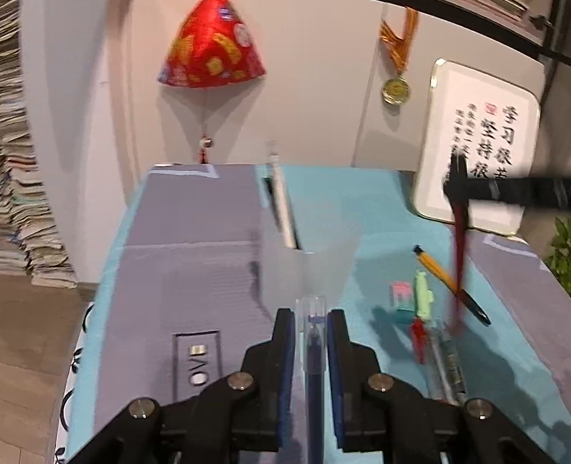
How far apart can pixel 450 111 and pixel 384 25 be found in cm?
30.6

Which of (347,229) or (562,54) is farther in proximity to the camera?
(562,54)

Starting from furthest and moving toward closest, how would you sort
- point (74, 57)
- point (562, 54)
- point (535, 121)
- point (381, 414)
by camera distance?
point (562, 54) → point (74, 57) → point (535, 121) → point (381, 414)

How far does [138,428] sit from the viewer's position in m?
0.06

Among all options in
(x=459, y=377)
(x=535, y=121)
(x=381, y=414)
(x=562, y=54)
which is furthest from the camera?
(x=562, y=54)

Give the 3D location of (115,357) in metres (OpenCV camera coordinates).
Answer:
(-0.144, 0.102, 0.227)

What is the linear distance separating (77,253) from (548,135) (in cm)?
142.8

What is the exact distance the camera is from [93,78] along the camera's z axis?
0.50 metres

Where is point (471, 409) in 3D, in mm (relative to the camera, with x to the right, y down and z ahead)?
(44, 43, 60)

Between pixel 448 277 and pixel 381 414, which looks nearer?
pixel 381 414

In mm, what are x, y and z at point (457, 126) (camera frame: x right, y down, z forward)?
(244, -155, 397)

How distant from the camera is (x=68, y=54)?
453 mm

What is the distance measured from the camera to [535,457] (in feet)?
0.13

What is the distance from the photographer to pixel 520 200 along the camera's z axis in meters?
0.11

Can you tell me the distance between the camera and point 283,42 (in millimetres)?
566

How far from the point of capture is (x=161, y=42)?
0.53m

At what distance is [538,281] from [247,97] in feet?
2.06

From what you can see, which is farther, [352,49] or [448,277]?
[352,49]

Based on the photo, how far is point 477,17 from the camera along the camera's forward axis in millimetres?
545

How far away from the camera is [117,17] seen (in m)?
0.46

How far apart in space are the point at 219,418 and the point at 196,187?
0.41 metres

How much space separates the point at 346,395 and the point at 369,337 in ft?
0.70
